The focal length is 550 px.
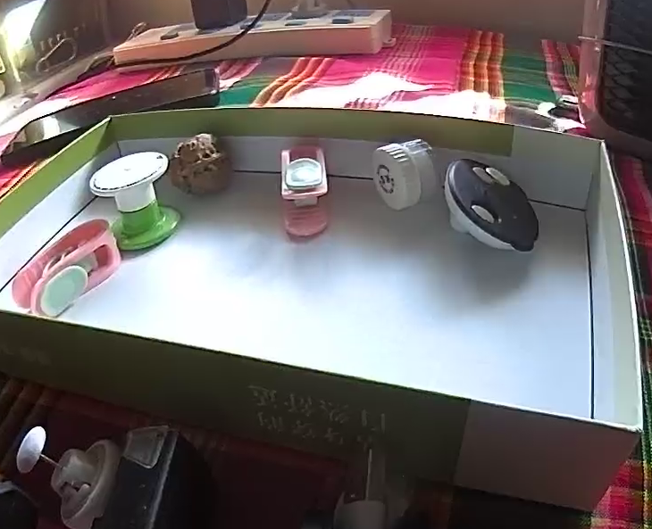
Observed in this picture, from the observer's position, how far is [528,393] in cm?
14.6

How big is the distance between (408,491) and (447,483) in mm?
10

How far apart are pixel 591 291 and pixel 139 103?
0.310m

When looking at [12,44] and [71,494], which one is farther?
[12,44]

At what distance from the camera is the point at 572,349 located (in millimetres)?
158

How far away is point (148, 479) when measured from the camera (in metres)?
0.110

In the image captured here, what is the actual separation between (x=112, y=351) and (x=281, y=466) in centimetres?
5.4

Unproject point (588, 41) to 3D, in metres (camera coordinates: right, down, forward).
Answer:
(0.132, -0.125, 0.250)

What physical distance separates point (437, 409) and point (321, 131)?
0.160 metres

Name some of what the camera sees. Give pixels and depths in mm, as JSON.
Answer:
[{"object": "power strip", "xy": [264, 34], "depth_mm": 442}, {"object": "green spool", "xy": [135, 202], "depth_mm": 217}]

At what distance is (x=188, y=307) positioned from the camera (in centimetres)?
19.1

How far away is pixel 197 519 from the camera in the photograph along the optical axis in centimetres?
11.9

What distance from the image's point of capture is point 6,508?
110mm

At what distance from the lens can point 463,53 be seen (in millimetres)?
427

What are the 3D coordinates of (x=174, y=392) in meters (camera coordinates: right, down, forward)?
(-0.040, 0.033, 0.139)

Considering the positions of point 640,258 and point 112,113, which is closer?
point 640,258

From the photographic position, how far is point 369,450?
0.125 meters

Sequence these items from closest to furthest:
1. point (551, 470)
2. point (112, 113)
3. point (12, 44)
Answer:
point (551, 470), point (112, 113), point (12, 44)
